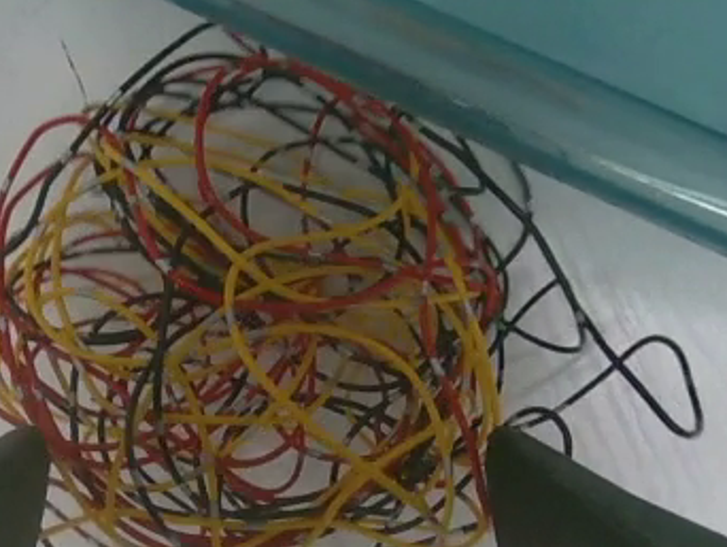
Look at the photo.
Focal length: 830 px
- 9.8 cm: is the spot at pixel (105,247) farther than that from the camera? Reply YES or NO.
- YES
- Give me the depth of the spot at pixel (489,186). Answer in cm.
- Roughly 20.9 cm
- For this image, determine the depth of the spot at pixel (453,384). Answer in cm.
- Roughly 17.3 cm
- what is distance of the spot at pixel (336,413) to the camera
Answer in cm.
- Roughly 19.4 cm
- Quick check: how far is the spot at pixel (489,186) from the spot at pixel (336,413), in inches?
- Roughly 2.6 in
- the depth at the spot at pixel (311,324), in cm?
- Roughly 17.5 cm
